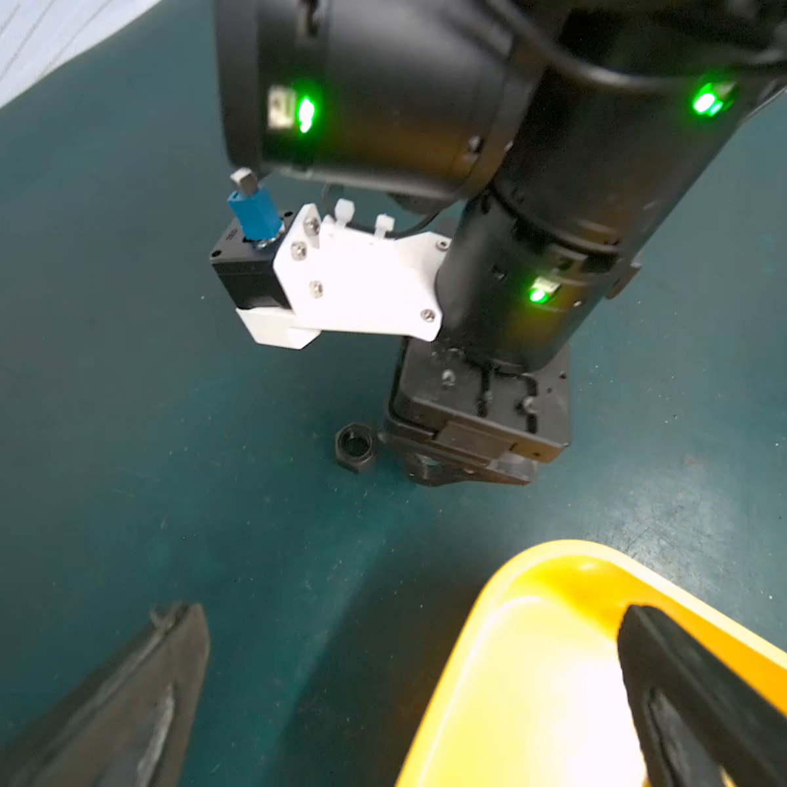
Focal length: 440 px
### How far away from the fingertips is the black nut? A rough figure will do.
16 centimeters.

